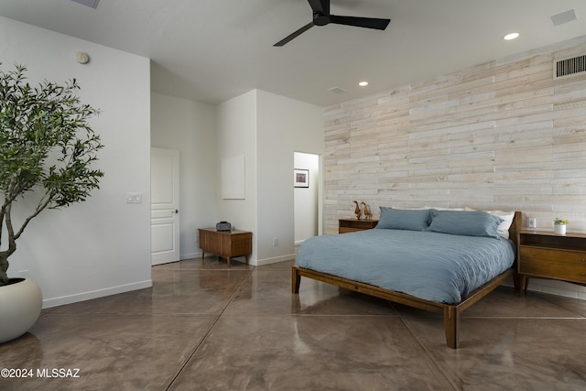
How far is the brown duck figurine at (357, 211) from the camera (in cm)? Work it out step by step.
Endpoints: (355, 200), (359, 219)
Real size ~ 34.2 cm
Size in the image = sqrt((359 - 355)**2 + (219 - 200)**2) = 19 px
Focal length ~ 310 px
Distance from the camera = focal length * real size / size in the image = 310 * 34.2 / 19 = 558.0 cm
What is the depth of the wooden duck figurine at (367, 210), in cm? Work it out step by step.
Endpoints: (365, 202), (368, 219)
Real size ~ 31.5 cm
Size in the image = sqrt((368 - 365)**2 + (219 - 202)**2) = 17 px
Distance from the camera = focal length * real size / size in the image = 310 * 31.5 / 17 = 574.4 cm
